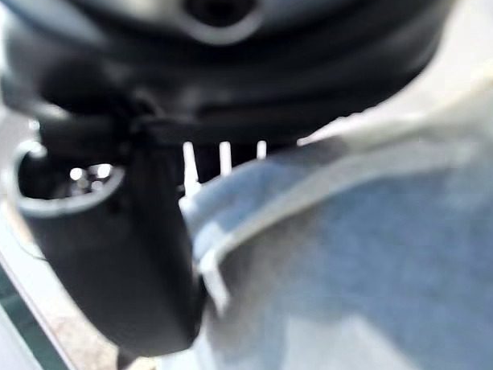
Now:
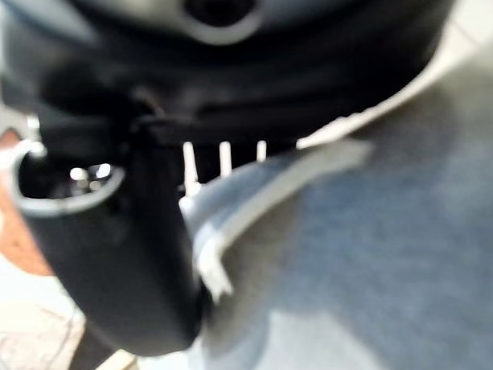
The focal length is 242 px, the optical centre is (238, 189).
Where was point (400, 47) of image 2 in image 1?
on the gripper
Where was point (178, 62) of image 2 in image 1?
on the gripper
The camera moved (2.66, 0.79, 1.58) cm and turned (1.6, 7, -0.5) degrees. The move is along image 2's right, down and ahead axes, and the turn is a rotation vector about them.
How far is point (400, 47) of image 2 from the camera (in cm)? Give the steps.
In image 1: it moves with the camera, so can't triangulate
Estimated depth ≈ 5.1 cm
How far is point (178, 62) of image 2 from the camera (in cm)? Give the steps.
In image 1: it moves with the camera, so can't triangulate
Estimated depth ≈ 4.9 cm
